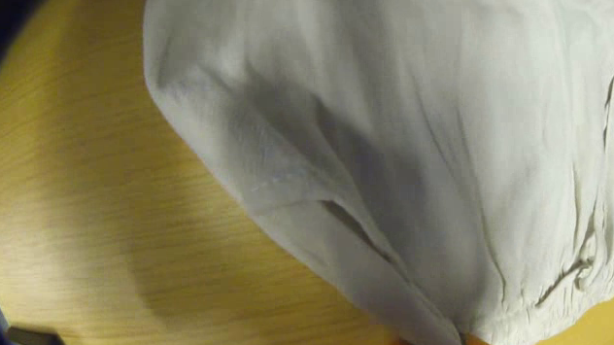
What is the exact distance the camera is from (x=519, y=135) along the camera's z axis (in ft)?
0.40

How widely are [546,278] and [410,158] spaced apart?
0.11m

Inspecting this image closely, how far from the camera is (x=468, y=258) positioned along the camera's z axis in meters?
0.12

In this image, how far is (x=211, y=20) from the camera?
10.8 centimetres

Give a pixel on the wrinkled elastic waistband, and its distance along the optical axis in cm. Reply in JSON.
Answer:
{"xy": [586, 279], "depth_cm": 11.7}

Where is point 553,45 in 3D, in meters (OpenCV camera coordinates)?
(0.129, -0.091, 0.123)

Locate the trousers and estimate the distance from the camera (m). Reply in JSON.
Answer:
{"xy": [411, 85], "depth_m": 0.120}

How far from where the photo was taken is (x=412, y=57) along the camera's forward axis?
120 millimetres

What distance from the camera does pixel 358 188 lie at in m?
0.12

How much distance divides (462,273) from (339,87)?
10.3 centimetres

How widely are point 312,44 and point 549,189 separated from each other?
5.41 inches

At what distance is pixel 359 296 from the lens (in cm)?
10.9

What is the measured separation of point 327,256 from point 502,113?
0.11 meters

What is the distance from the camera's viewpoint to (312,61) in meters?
0.11

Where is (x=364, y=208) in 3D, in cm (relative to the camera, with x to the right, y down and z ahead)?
(2.1, 1.5, 11.3)

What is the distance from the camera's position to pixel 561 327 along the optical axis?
0.12 m
